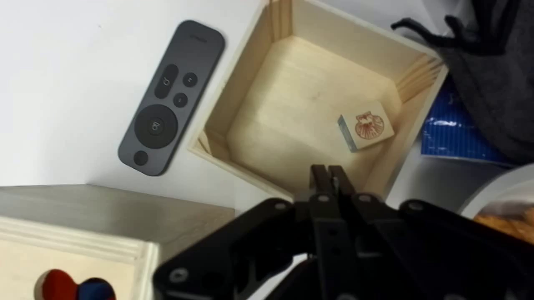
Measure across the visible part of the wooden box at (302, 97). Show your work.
Physical span ≈ 12.9 cm
Opposite edges: (236, 64), (408, 150)
Span in the image = √((408 − 236)² + (150 − 64)²) = 192 px
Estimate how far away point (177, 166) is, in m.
0.266
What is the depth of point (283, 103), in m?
0.262
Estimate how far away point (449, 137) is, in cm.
21.8
